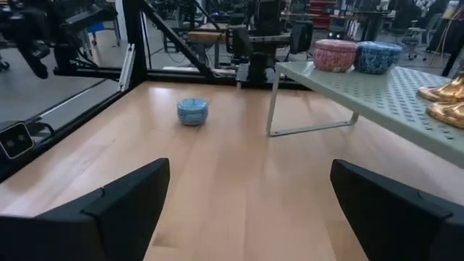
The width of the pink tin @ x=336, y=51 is 60 mm.
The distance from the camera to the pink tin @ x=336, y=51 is 344 mm.
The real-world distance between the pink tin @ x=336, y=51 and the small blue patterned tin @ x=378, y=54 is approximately 62 mm.
